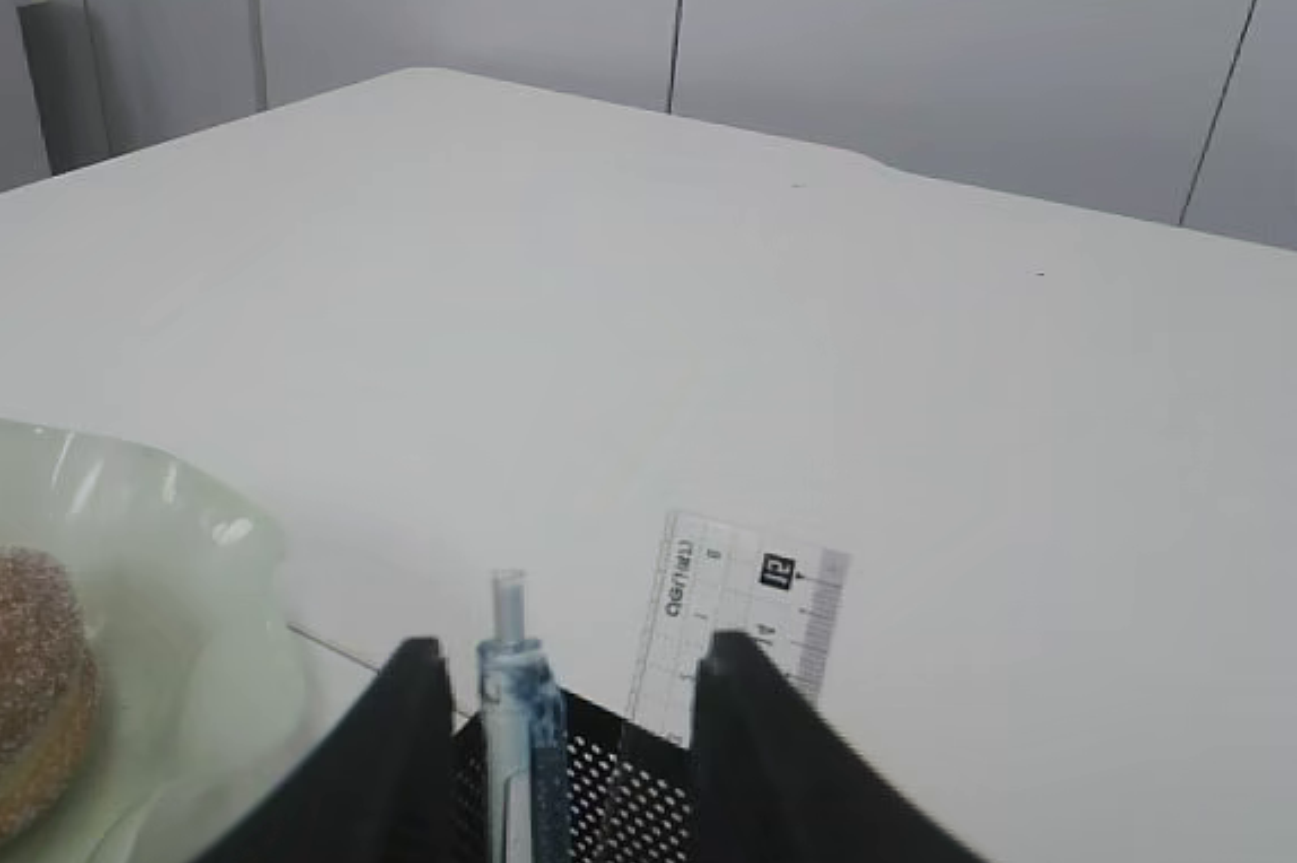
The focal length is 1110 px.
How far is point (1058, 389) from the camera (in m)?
0.53
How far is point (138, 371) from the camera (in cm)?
51.0
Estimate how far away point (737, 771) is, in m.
0.09
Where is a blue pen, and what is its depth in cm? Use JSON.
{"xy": [520, 703], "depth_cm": 17.3}
